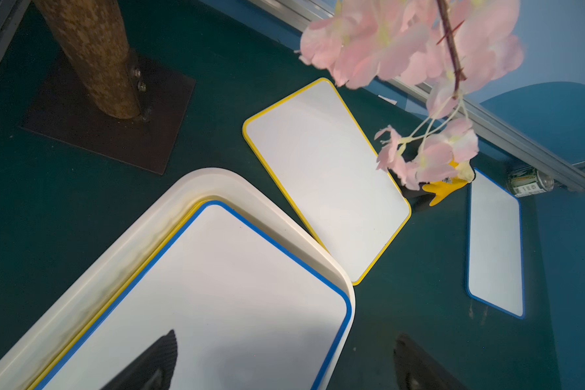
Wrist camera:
Camera view: the yellow-edged whiteboard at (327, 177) left or right of the gripper? right
Along the approach direction, how far is the yellow-edged whiteboard past the fingertips? 28.7cm
